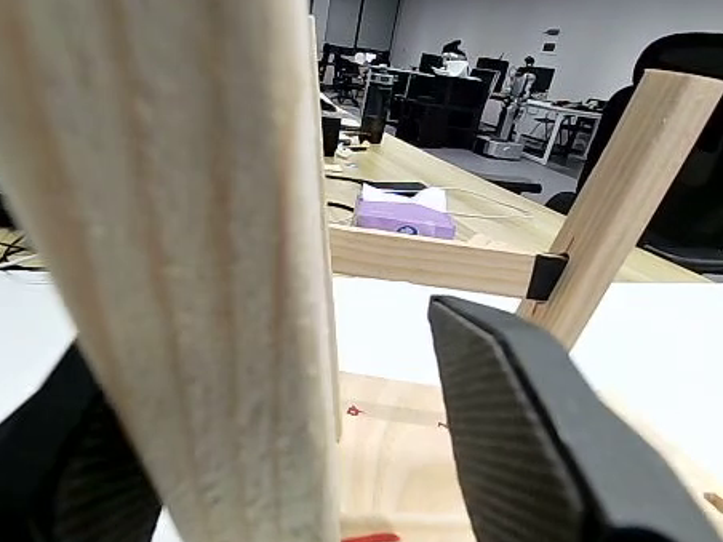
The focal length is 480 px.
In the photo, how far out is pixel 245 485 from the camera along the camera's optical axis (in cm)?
6.5

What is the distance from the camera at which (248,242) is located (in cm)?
4.9

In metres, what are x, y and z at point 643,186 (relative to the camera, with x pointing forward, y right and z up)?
(0.224, 0.121, 0.036)

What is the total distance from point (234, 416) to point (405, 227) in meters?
0.548

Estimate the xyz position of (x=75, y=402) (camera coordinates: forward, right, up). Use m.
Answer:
(0.058, -0.036, -0.017)

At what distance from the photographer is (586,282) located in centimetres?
24.6

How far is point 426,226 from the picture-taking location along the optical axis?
0.601 metres

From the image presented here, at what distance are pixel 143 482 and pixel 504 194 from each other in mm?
1197

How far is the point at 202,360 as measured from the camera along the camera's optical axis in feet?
0.177

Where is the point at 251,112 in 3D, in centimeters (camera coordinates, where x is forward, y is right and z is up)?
(4.4, -1.0, 1.5)

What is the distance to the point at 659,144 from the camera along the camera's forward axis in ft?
0.702

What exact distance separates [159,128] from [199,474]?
44mm

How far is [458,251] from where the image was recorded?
0.790 feet

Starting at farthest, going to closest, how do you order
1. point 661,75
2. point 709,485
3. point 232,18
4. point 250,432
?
point 709,485
point 661,75
point 250,432
point 232,18

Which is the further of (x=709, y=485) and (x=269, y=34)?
(x=709, y=485)

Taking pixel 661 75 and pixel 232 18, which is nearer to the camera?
pixel 232 18

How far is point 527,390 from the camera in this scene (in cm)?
6.4

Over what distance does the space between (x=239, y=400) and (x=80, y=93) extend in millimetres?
37

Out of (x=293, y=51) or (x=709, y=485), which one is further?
(x=709, y=485)

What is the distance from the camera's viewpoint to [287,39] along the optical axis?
4.4cm

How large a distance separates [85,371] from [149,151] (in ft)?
0.121

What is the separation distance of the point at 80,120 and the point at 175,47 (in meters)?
0.010

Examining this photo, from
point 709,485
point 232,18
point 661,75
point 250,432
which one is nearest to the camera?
point 232,18
